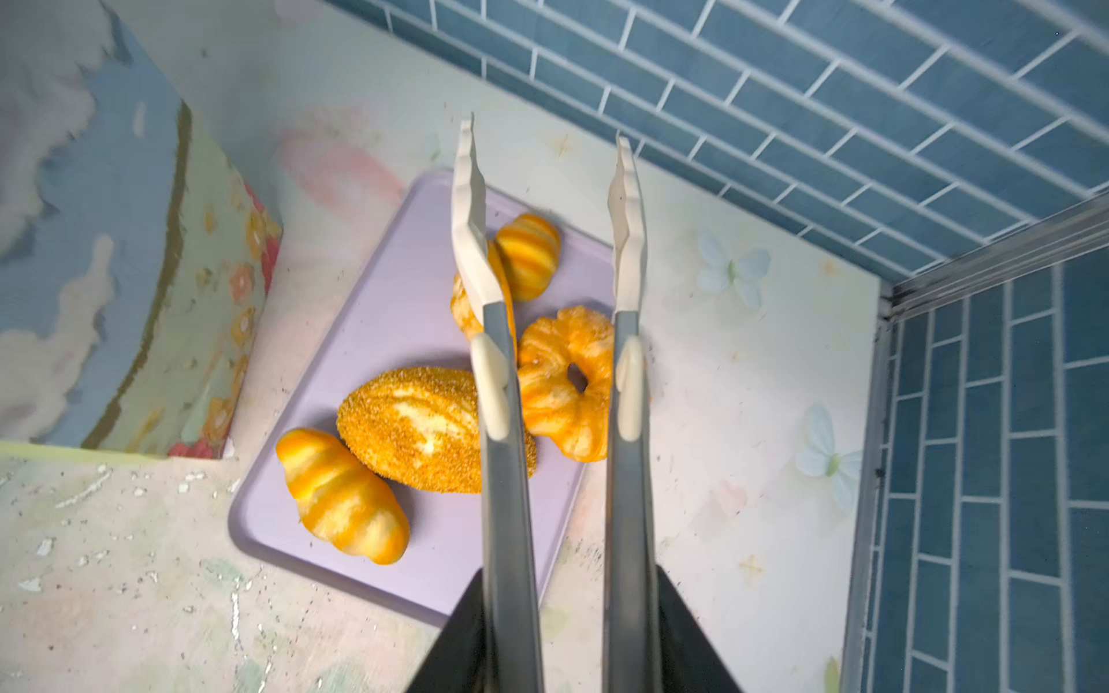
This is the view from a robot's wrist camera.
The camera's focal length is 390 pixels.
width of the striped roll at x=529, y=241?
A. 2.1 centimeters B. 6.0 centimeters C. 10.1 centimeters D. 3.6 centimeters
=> B
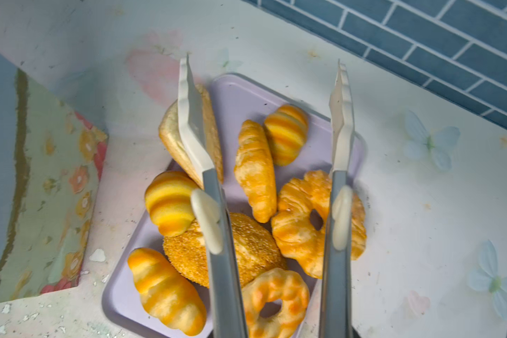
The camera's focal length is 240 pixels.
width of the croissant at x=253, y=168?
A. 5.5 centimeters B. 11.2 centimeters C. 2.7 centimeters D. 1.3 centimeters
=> A
